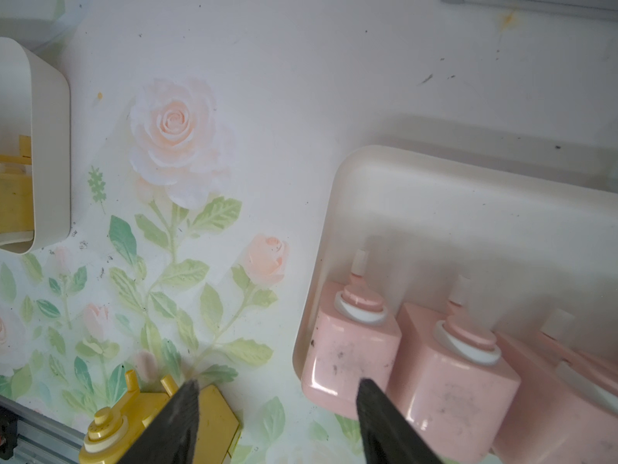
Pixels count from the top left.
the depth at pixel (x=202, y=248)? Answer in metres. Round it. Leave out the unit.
0.25
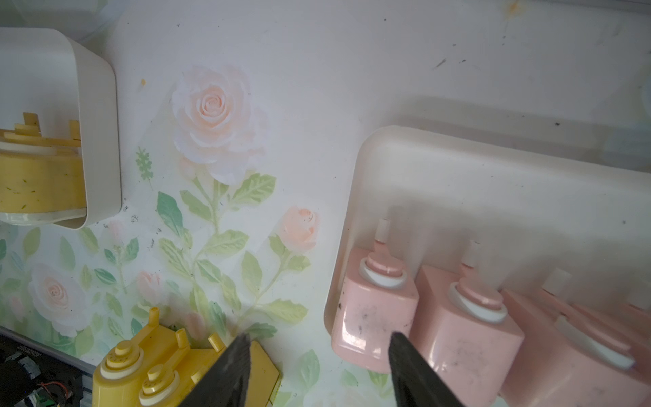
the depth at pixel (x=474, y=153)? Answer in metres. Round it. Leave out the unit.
0.19
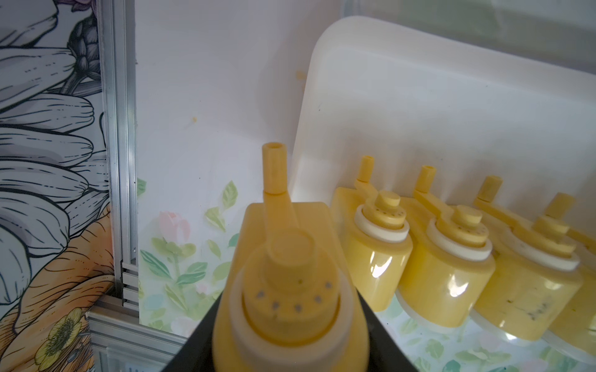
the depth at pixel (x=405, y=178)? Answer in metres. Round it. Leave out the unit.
0.20
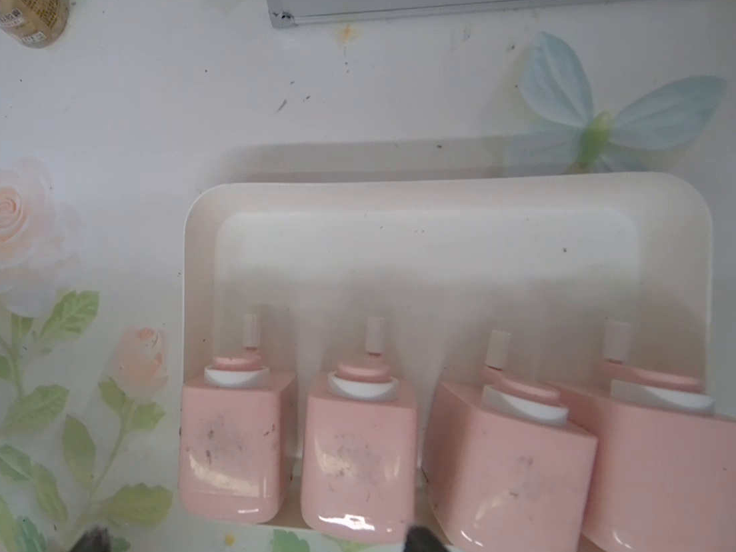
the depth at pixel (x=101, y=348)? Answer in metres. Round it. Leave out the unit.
0.28
